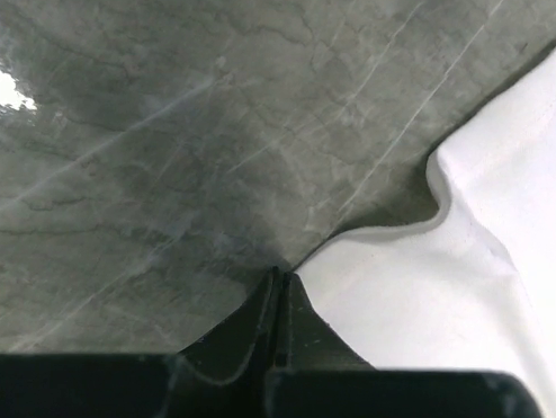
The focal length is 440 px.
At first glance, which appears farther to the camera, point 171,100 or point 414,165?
point 414,165

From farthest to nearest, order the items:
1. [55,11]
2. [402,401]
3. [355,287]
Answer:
[355,287] > [55,11] > [402,401]

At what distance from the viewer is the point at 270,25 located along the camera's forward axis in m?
0.112

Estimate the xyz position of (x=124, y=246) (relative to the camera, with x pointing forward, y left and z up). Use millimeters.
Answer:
(128, 44, -11)

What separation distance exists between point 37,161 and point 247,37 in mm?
59

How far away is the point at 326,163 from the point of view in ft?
0.449

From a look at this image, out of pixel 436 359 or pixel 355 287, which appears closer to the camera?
pixel 355 287

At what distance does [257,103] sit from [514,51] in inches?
3.41

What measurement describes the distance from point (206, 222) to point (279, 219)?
0.076 ft

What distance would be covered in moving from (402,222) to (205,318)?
78 millimetres

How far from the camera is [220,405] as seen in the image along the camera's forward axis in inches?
1.74

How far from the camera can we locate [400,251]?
16.1 centimetres

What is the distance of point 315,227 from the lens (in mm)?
147

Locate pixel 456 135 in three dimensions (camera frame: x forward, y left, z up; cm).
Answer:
(14.6, -6.0, 2.5)

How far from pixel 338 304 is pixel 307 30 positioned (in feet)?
0.323

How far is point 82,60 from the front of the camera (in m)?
0.103

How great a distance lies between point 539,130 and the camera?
15.6 centimetres

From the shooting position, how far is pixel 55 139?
0.109m

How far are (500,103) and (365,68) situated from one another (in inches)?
2.09

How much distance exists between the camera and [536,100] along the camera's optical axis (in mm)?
148

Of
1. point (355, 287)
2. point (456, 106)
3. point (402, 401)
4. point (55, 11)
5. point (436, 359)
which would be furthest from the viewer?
point (436, 359)

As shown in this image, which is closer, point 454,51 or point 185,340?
point 454,51

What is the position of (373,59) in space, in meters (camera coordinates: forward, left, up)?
(0.125, -0.027, 0.042)
